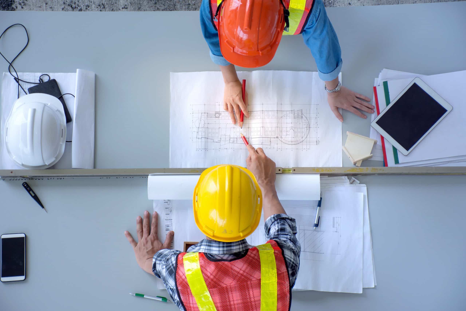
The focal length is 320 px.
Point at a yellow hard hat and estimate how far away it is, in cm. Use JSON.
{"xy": [227, 203], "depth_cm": 87.7}
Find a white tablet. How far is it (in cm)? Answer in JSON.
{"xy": [411, 115], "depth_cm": 119.9}
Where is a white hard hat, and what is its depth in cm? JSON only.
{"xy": [35, 131], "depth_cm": 109.1}
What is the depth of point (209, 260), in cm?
87.6
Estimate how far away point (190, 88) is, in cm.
125.1
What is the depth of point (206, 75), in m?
1.251
